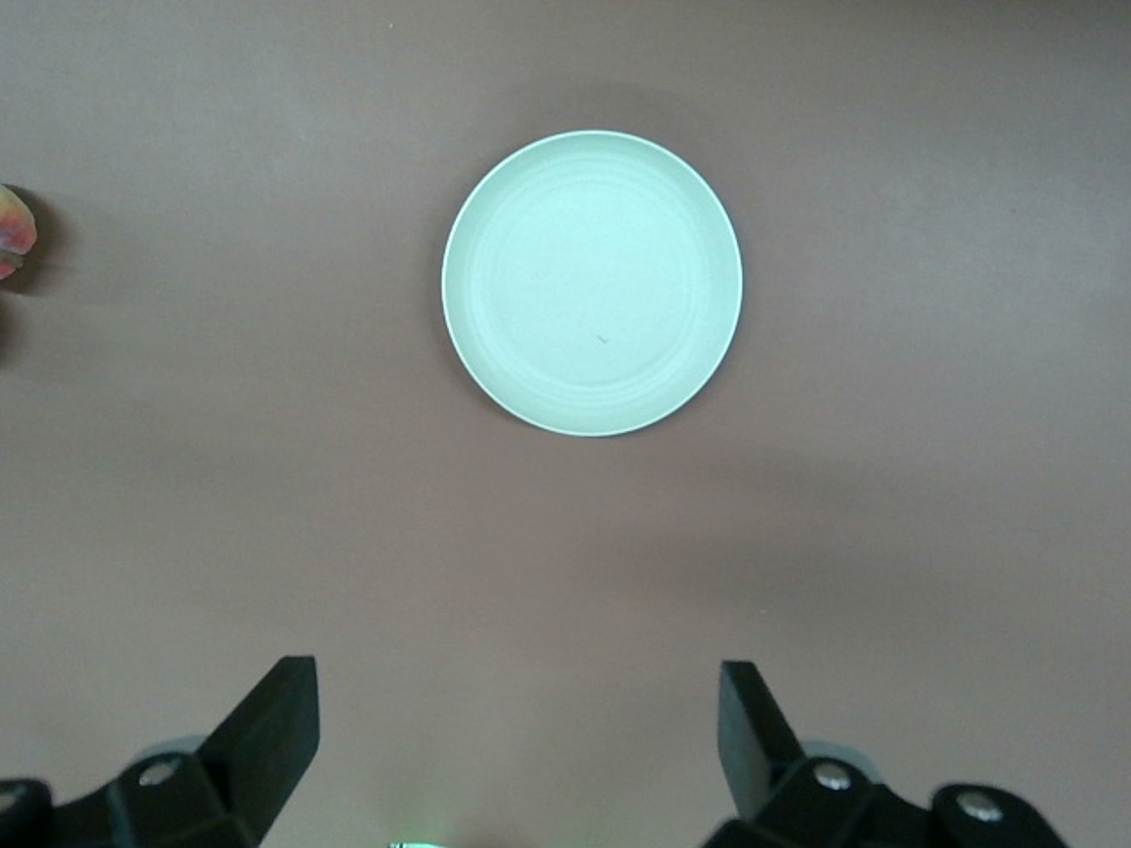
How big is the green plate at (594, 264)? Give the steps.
Physical size: about 22.8 cm
Opposite edges: (592, 131), (592, 435)
Apparent size = 435 - 131 = 304 px
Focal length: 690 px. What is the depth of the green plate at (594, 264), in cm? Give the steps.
Depth = focal length * physical size / apparent size = 690 * 22.8 / 304 = 51.8 cm
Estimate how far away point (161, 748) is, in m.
0.63
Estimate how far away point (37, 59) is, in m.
0.49
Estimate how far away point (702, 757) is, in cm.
64.0
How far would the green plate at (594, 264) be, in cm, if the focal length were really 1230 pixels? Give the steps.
Depth = focal length * physical size / apparent size = 1230 * 22.8 / 304 = 92.2 cm
